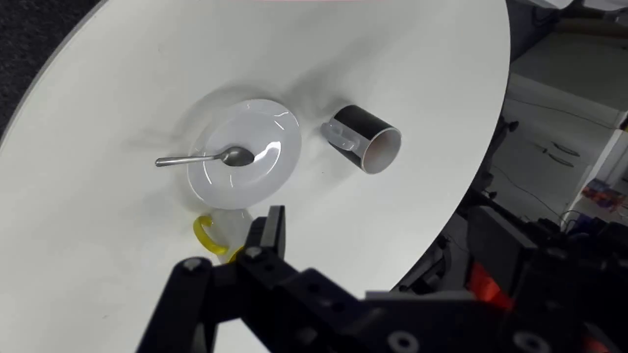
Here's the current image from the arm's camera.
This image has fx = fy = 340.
(1) distance camera the dark mug at pixel column 360, row 123
Give it in cm.
Solution: about 55.0 centimetres
(2) What is the depth value of the metal spoon at pixel column 238, row 157 (cm)?
Solution: about 50.5 centimetres
(3) From this vantage point, how far off is point column 594, row 200 (cm)?
Solution: about 241.2 centimetres
(4) Let me know the depth of point column 258, row 111. Give it in cm.
Solution: about 48.2 centimetres
(5) I need the depth offset of point column 99, row 246 relative to point column 20, row 122, please. Give it in cm.
Solution: about 12.7 centimetres
(6) Estimate the camera's range to point column 550, row 181. Give it in cm.
Solution: about 248.6 centimetres
(7) How far away from the viewer does point column 511, row 193 sit (cm)?
Solution: about 261.6 centimetres
